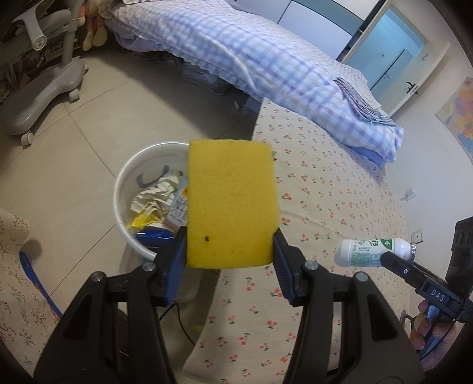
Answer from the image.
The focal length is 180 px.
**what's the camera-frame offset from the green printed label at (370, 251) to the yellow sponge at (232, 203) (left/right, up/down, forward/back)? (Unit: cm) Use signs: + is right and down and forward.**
(-16.7, -6.8, -5.1)

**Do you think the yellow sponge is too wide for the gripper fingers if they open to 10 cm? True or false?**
False

